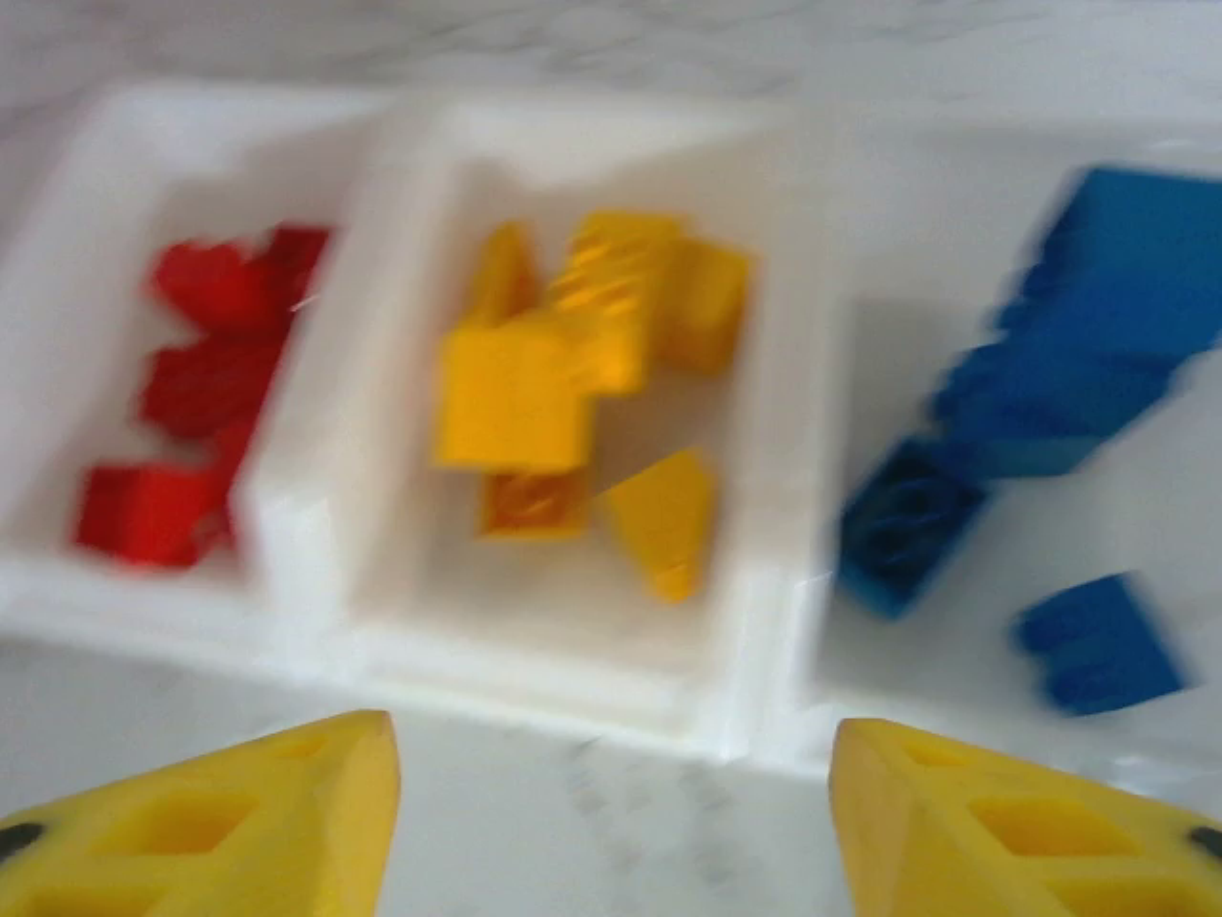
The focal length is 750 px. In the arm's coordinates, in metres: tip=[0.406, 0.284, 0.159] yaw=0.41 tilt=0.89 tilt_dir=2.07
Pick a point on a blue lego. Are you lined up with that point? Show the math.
Blue lego: pixel (1093, 639)
Where the gripper would land if lowered vertically: (672, 801)
Offset right in the picture ≈ 0.114 m
Offset up in the picture ≈ 0.038 m
Picture right, in the arm's axes = (cos(yaw), sin(yaw)) = (cos(0.41), sin(0.41)) = (0.917, 0.399)
Picture up, in the arm's axes = (-sin(yaw), cos(yaw)) = (-0.399, 0.917)
Move = offset right × picture right + offset up × picture up = 0.114 × (0.917, 0.399) + 0.038 × (-0.399, 0.917) = (0.089, 0.080) m
Target = tip + move = (0.406, 0.284) + (0.089, 0.080) = (0.495, 0.364) m
Distance to move = √(0.089² + 0.080²) = 0.120 m
Lined up (within 0.02 m)? 0.120 ≥ 0.02, so no
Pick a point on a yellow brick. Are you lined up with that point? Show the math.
Yellow brick: pixel (659, 511)
Where the gripper would land if lowered vertically: (672, 801)
Offset right in the picture ≈ 0.000 m
Offset up in the picture ≈ 0.077 m
Picture right, in the arm's axes = (cos(yaw), sin(yaw)) = (cos(0.41), sin(0.41)) = (0.917, 0.399)
Picture up, in the arm's axes = (-sin(yaw), cos(yaw)) = (-0.399, 0.917)
Move = offset right × picture right + offset up × picture up = 0.000 × (0.917, 0.399) + 0.077 × (-0.399, 0.917) = (-0.031, 0.071) m
Target = tip + move = (0.406, 0.284) + (-0.031, 0.071) = (0.375, 0.355) m
Distance to move = √((-0.031)² + 0.071²) = 0.077 m
Lined up (within 0.02 m)? 0.077 ≥ 0.02, so no
